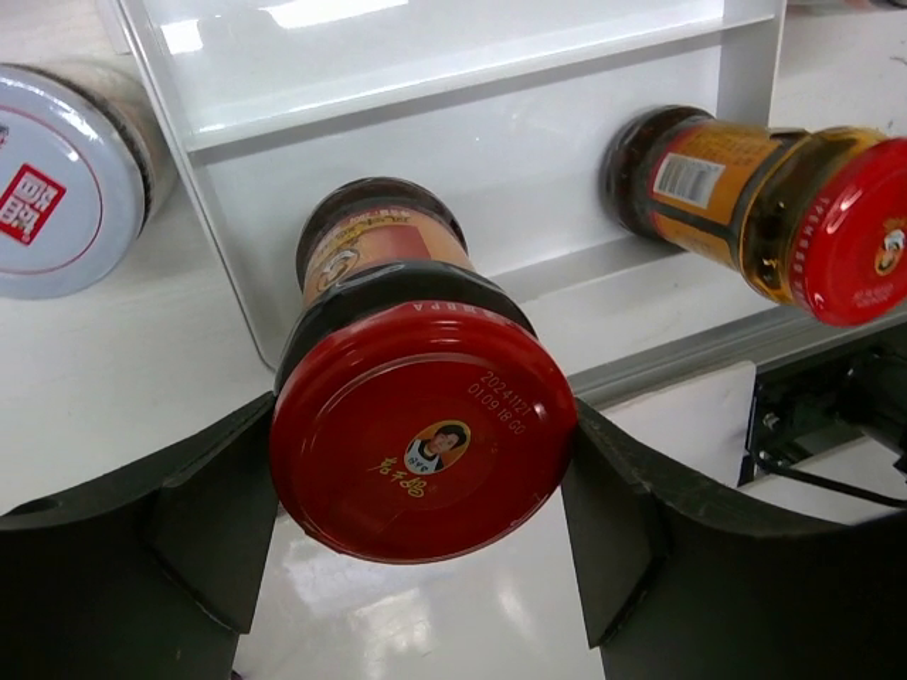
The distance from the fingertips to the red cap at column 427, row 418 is 3 cm.
